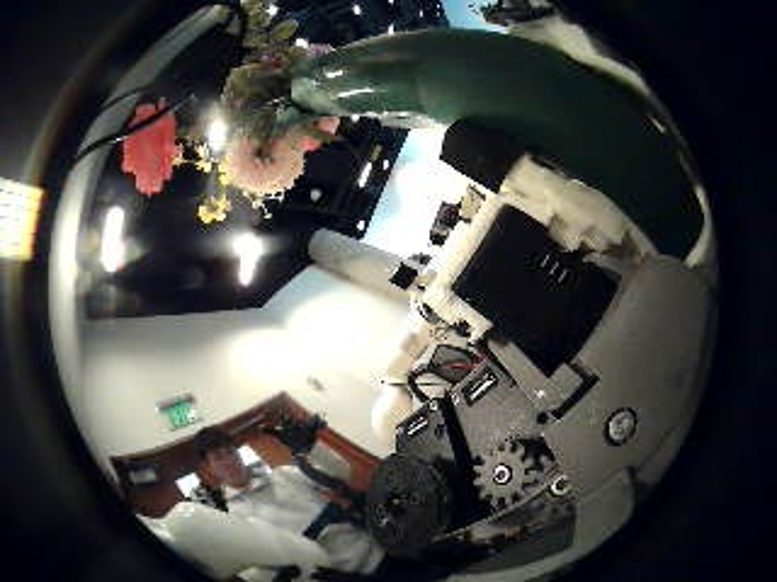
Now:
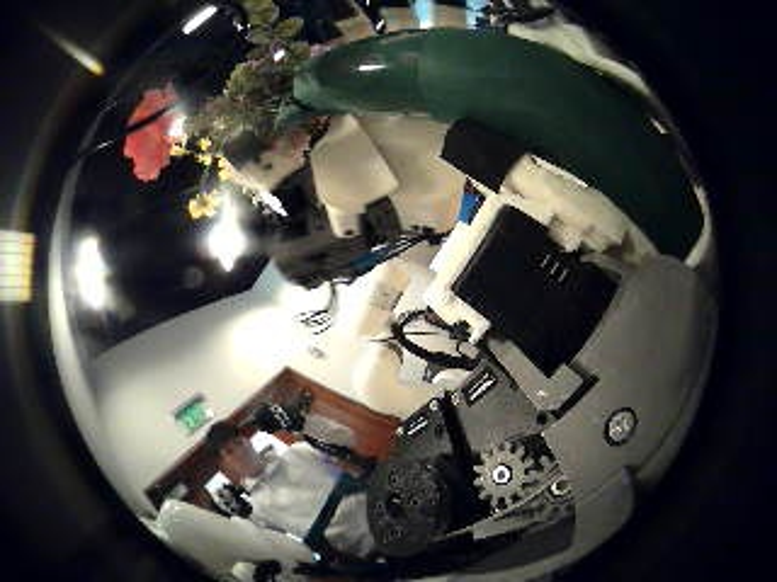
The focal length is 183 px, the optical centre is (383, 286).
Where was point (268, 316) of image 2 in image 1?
[272, 337]
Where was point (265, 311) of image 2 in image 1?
[270, 331]
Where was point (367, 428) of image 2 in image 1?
[359, 465]
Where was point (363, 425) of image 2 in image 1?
[356, 462]
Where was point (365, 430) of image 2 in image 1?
[358, 467]
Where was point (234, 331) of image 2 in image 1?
[236, 343]
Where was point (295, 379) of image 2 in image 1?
[290, 405]
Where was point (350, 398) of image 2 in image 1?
[344, 437]
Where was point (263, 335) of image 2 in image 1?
[265, 355]
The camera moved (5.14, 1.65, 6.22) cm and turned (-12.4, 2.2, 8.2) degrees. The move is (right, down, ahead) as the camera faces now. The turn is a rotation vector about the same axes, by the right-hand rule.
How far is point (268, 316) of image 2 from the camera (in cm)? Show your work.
In image 1: (272, 337)
Lens distortion: too large to triangulate
Depth ≈ 204.1 cm
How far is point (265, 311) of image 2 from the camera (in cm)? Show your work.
In image 1: (270, 331)
Lens distortion: too large to triangulate
Depth ≈ 210.0 cm
